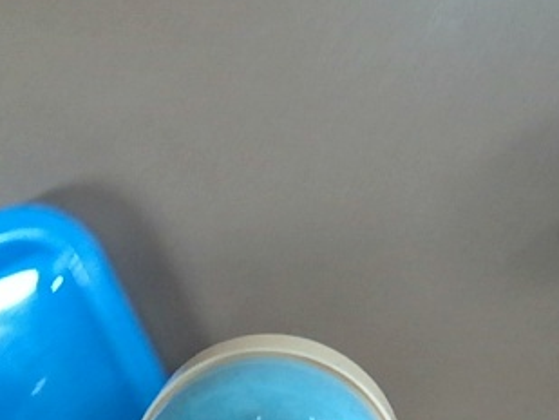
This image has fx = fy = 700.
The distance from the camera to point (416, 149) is 0.325 m.
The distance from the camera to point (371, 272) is 0.332 m.
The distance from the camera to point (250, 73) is 0.326 m.
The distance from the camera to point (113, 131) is 0.333 m.
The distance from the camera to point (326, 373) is 0.145 m.
